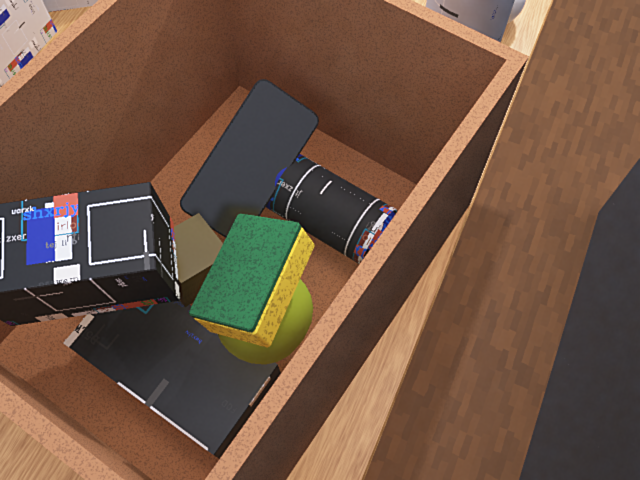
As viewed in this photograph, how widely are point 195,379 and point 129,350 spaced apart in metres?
0.064

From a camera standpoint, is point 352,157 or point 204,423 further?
point 352,157

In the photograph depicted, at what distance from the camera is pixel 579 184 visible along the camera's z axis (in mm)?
1540

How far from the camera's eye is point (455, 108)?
56.4 cm

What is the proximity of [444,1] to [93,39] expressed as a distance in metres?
0.340

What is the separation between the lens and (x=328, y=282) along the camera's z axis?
64.5cm

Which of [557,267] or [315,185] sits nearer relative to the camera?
[315,185]

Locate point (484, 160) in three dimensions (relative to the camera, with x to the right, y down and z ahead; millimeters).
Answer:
(146, -70, 592)

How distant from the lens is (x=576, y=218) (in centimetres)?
150.1

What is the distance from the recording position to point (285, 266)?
482 millimetres

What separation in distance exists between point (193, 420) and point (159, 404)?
32 millimetres

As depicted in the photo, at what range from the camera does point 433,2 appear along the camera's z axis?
67.8 centimetres

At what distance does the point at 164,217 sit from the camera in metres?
0.503

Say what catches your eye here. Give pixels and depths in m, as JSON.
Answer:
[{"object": "box", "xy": [85, 254], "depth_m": 0.450}, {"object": "jar", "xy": [330, 208], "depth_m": 0.613}]

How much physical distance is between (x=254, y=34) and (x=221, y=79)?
0.076 meters

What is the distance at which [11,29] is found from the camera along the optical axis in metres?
0.727

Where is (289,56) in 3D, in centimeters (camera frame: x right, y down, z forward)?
(-3.0, -17.8, 65.0)
